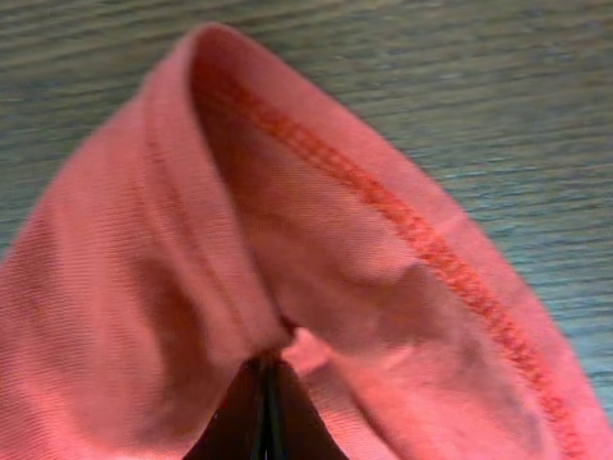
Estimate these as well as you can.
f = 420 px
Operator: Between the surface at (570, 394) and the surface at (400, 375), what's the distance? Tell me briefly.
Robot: Approximately 42 mm.
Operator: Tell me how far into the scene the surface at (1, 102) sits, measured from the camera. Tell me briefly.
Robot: Estimated at 80 mm.
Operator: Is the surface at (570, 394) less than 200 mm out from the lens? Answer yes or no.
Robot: Yes.
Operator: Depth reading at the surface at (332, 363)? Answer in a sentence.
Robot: The surface at (332, 363) sits about 96 mm away.
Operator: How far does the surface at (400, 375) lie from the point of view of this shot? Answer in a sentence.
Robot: It's about 98 mm away.
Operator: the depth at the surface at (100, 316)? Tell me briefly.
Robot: Looks like 88 mm.
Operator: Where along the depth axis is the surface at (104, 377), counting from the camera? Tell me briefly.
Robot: Roughly 91 mm.
